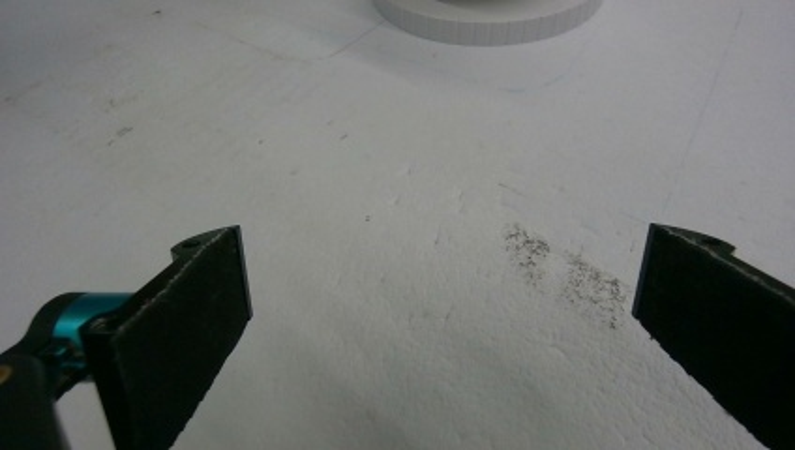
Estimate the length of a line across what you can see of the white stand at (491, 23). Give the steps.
Actual size ≈ 12.1 cm
Endpoints: (392, 23), (580, 23)
Size in the image = 580 - 392 = 188 px
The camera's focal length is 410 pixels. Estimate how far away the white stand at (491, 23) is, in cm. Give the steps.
Distance = focal length × actual size / size in the image = 410 × 12.1 / 188 = 26.4 cm
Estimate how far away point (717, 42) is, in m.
0.240
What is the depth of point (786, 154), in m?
0.185
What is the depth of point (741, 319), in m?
0.069
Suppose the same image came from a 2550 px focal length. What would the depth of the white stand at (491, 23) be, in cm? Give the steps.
Distance = focal length × actual size / size in the image = 2550 × 12.1 / 188 = 164.1 cm
